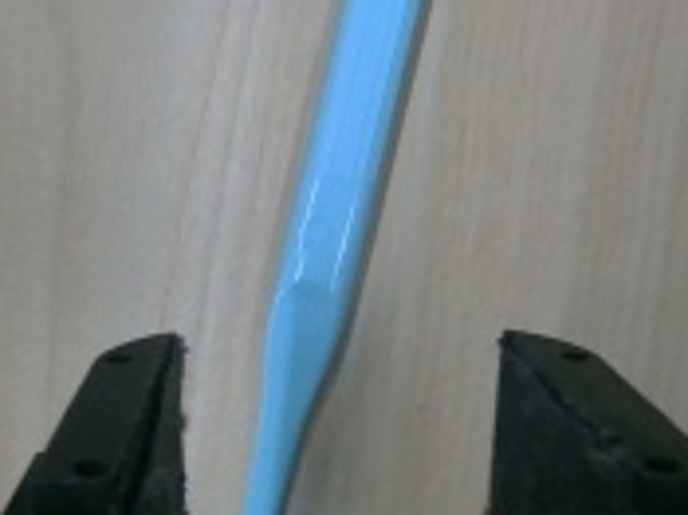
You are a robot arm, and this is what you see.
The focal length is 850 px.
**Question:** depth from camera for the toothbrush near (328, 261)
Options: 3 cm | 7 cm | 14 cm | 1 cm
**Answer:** 14 cm

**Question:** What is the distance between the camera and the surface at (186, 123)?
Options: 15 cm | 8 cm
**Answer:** 15 cm

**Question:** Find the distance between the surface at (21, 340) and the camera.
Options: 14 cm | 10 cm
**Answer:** 14 cm

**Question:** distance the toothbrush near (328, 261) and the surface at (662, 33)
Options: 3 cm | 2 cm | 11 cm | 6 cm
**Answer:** 6 cm

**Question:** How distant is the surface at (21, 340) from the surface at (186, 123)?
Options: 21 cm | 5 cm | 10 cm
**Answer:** 5 cm

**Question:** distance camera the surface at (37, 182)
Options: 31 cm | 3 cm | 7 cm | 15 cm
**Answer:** 15 cm

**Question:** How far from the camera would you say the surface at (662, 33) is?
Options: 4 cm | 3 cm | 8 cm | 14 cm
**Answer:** 14 cm

